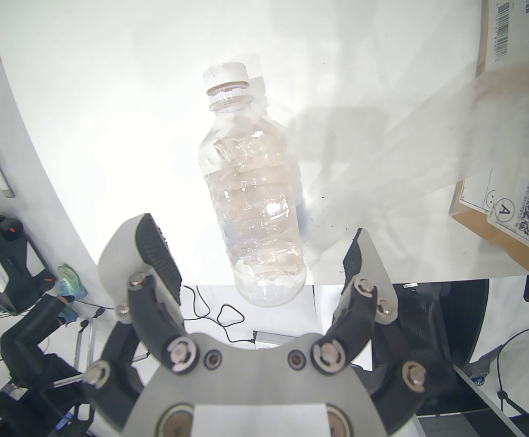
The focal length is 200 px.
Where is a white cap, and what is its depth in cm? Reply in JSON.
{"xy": [228, 72], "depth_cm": 15.4}
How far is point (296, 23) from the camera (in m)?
0.134
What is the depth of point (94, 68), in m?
0.171
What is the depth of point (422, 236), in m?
0.180
